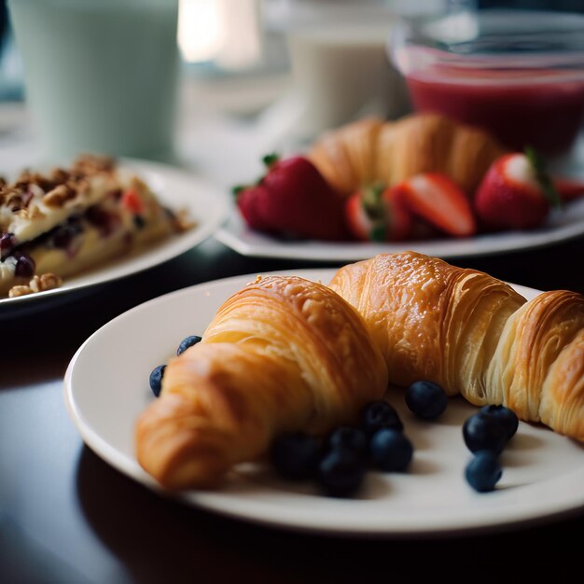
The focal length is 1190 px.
Operator: What's the distance from my viewpoint to the strawberry at x=293, y=201?
Options: 32.0 centimetres | 54.8 centimetres
Robot: 54.8 centimetres
Operator: Nearer to camera: the blueberry at x=295, y=455, or the sliced strawberry at x=514, y=194?
Options: the sliced strawberry | the blueberry
Robot: the blueberry
Operator: how far is it the blueberry at x=295, y=455 to the baked croissant on platter at x=258, y=381
Options: 2.6 centimetres | 5.2 centimetres | 20.7 centimetres | 10.4 centimetres
Robot: 2.6 centimetres
Operator: If I'm looking through this camera, how far away is the walnut piece at x=36, y=285?
Options: 19.0 centimetres | 30.1 centimetres | 47.6 centimetres
Robot: 47.6 centimetres
Operator: Tell me if the baked croissant on platter at x=258, y=381 is nearer to the camera than 60 centimetres.
Options: Yes | No
Robot: Yes
Operator: Tell me how far into the scene the strawberry leaf at x=543, y=178 sits, measured from the camera.
Options: 26.8 centimetres | 110.3 centimetres | 54.4 centimetres | 223.6 centimetres
Robot: 54.4 centimetres
Operator: the depth at the surface at x=8, y=276?
Options: 29.3 centimetres | 47.8 centimetres
Robot: 47.8 centimetres
